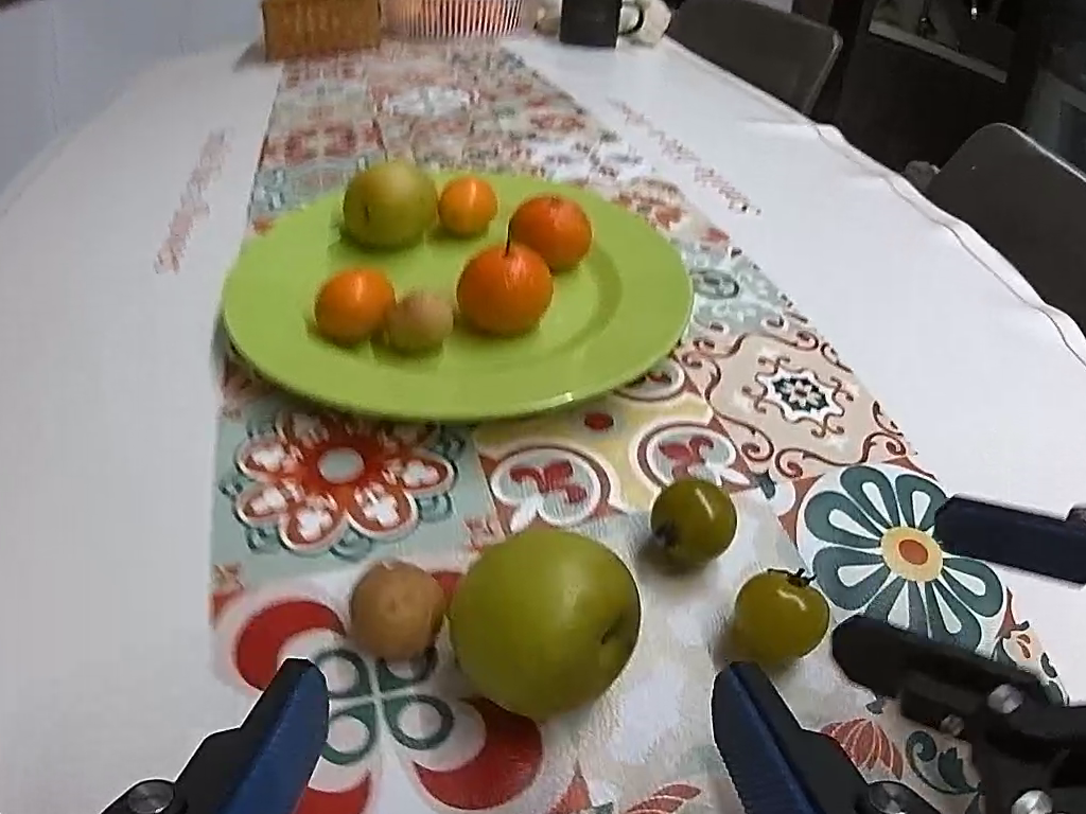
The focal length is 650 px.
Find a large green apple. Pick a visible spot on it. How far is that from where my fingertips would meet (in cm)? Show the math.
Where the fingertips would meet: pixel (518, 669), depth ~ 13.1 cm
Large green apple: pixel (544, 623), depth ~ 14.6 cm
Forward = object depth - fingertip depth = 14.6 - 13.1 = 1.5 cm
Right of the fingertips ~ 0.6 cm
Down from the fingertips ~ -0.7 cm
Total distance = sqrt(forward**2 + right**2 + down**2) = sqrt(1.5**2 + 0.6**2 + (-0.7)**2) = 1.8 cm
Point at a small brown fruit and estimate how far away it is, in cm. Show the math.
Pixel: (398, 609)
Opposite edges: (382, 661), (408, 562)
Apparent size = sqrt((408 - 382)**2 + (661 - 562)**2) = 102 px
True size ~ 2.8 cm
Depth = focal length * true size / apparent size = 650 * 2.8 / 102 = 17.8 cm
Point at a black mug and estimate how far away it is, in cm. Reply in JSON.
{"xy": [594, 14], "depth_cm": 70.7}
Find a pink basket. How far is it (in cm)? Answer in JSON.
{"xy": [459, 5], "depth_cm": 70.6}
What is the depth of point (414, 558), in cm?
20.7
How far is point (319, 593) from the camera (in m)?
0.197
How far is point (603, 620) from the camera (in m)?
0.152
